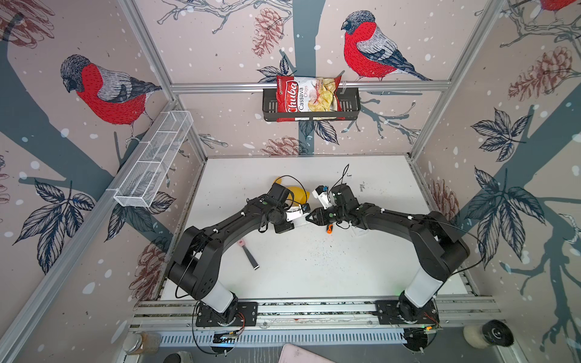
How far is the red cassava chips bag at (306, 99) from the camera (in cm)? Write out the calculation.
Actual size ≈ 24.8 cm
Edge pixels: (276, 99), (337, 99)
Size in the image = 337 − 276 = 61 px
Focal length ≈ 220 px
Distance = focal length × actual size / size in the image = 220 × 24.8 / 61 = 89.4 cm
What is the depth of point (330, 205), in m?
0.84
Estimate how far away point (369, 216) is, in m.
0.64
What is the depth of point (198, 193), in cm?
109.0
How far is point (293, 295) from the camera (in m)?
0.79
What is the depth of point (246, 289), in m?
0.81
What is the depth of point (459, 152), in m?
0.92
